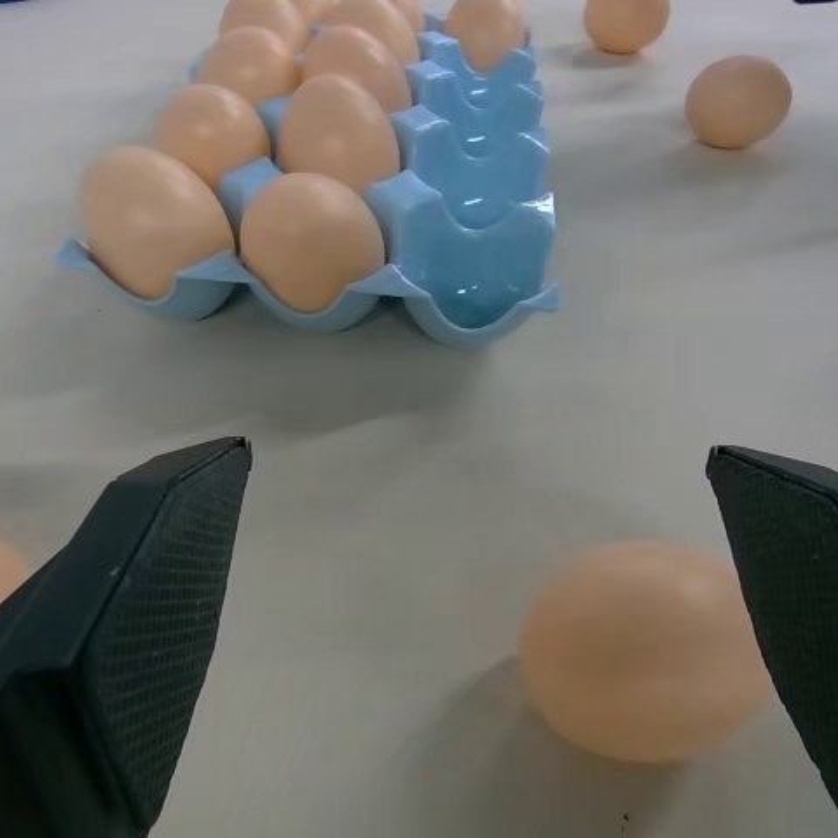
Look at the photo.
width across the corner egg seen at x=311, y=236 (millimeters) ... 35
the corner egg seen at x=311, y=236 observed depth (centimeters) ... 18.1
